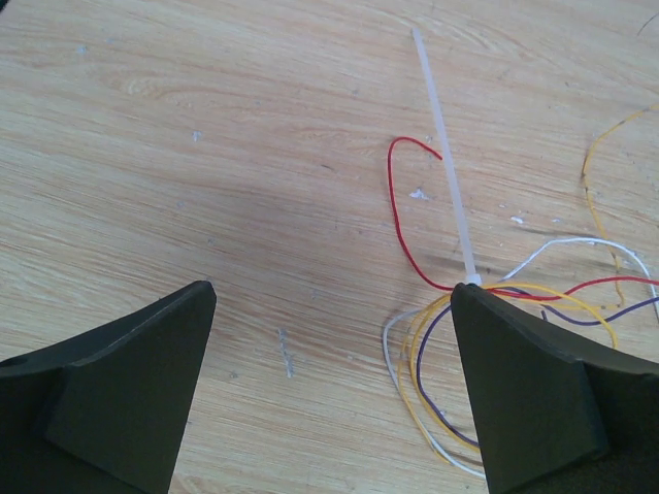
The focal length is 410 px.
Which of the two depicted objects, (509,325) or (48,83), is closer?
(509,325)

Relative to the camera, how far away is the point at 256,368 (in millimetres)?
208

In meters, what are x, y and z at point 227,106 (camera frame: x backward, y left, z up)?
(-0.258, 0.065, 0.090)

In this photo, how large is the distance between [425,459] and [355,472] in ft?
0.12

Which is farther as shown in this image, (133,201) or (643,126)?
(643,126)

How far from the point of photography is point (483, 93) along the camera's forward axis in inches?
11.45

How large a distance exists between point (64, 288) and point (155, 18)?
0.19 m

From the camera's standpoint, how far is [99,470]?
8.0 centimetres

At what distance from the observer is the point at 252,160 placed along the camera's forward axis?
0.25 meters

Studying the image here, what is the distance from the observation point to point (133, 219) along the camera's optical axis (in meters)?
0.23

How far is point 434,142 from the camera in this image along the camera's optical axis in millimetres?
270

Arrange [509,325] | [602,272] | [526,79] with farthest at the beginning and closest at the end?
[526,79] > [602,272] > [509,325]

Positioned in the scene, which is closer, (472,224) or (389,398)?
(389,398)

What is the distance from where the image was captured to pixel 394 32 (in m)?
0.30

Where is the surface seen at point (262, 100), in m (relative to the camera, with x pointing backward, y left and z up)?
(-0.263, 0.044, 0.096)

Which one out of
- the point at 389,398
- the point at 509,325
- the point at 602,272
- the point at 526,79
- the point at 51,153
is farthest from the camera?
the point at 526,79

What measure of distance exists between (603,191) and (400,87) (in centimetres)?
15.8

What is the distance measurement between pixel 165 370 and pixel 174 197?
0.482ft

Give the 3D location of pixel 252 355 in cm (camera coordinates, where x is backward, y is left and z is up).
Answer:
(-21.0, 4.0, -5.6)

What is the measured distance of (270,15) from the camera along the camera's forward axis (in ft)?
0.94

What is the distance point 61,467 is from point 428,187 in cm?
23.1

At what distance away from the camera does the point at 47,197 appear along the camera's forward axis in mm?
223

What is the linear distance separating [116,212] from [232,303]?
8.4 cm
